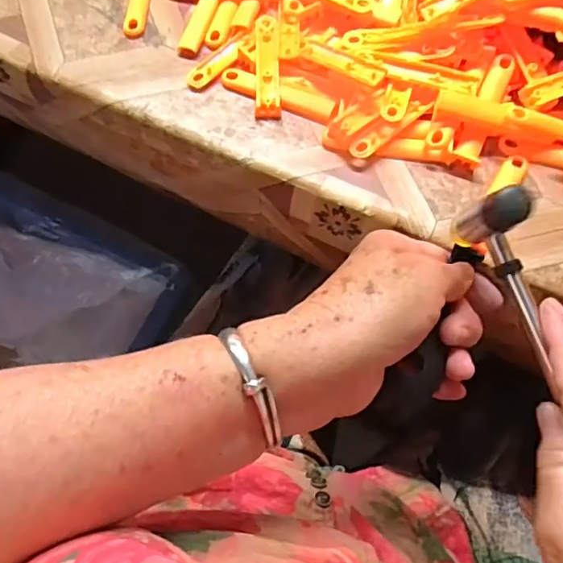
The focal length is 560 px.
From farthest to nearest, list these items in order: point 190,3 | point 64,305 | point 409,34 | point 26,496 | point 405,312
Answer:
point 64,305
point 190,3
point 409,34
point 405,312
point 26,496

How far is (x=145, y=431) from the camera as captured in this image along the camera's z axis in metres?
0.218

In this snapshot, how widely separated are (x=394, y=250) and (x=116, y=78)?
0.225m

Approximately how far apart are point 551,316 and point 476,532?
207mm

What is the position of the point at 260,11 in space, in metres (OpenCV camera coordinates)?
(-0.014, -0.184, 0.384)

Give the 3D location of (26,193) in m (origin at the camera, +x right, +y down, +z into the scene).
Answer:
(-0.305, -0.105, 0.659)

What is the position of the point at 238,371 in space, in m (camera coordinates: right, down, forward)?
(-0.018, 0.037, 0.226)

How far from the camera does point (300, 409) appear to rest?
238 mm

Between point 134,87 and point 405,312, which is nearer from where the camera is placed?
point 405,312

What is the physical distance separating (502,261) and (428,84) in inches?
5.21

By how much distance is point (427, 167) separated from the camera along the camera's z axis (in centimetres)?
34.2

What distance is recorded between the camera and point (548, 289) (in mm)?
310

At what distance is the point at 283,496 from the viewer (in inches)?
13.69

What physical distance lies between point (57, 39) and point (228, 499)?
1.064ft

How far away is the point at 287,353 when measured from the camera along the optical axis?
0.751ft

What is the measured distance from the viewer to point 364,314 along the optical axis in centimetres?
23.7

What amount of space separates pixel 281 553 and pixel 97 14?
36.2 centimetres

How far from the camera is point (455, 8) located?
0.336 metres

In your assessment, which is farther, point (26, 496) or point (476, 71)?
point (476, 71)

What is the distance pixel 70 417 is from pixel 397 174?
0.228m

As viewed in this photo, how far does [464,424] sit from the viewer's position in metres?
0.445

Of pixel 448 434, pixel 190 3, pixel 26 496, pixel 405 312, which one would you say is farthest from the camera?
pixel 448 434
